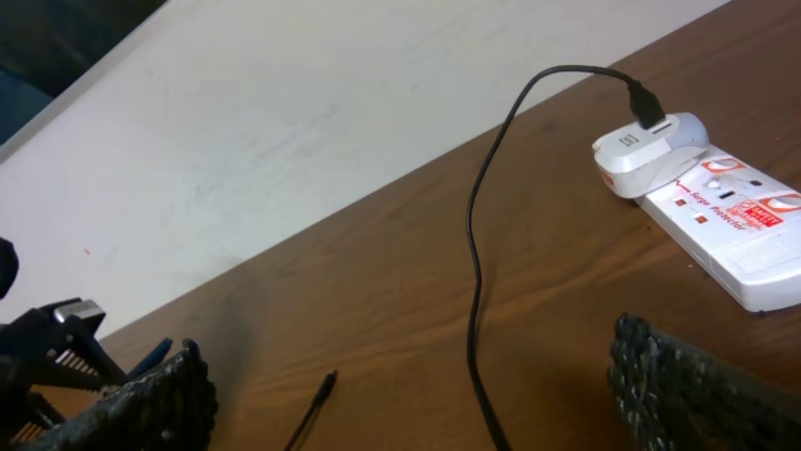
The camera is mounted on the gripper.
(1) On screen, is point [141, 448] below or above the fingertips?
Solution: below
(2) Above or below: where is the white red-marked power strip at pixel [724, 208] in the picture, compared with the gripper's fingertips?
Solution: above
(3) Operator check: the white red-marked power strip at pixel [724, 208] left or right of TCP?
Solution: right
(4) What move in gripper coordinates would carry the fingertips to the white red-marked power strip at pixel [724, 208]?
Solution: 200 mm right; 23 mm down; 158 mm forward
